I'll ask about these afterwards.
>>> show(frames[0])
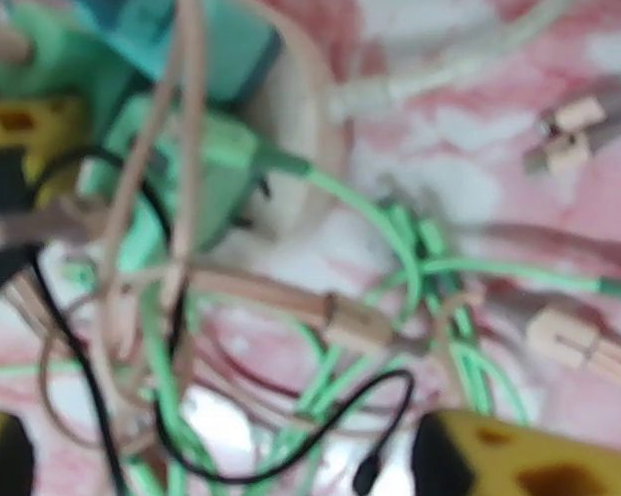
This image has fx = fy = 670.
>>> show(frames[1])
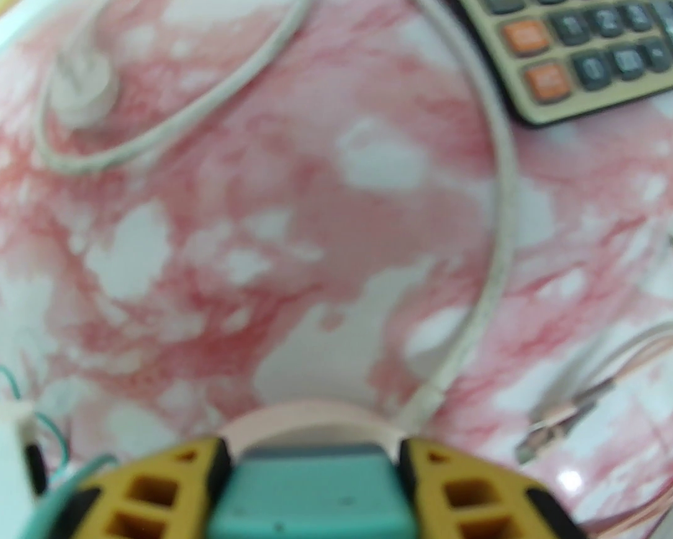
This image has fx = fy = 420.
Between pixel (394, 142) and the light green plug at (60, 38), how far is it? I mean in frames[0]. about 0.11 meters
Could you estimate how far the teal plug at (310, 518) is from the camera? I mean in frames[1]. about 0.06 meters
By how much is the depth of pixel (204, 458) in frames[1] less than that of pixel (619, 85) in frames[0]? 0.11 meters
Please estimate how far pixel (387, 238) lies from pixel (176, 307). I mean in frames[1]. about 0.09 meters
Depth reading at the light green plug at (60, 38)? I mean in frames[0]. about 0.16 meters
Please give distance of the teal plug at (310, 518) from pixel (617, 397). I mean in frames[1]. about 0.14 meters
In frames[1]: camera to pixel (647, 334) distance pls about 0.13 meters
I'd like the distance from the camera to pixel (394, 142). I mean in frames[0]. about 0.21 meters
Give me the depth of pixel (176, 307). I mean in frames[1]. about 0.16 meters
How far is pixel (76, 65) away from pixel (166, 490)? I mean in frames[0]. about 0.17 meters
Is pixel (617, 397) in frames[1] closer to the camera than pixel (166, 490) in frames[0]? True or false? true
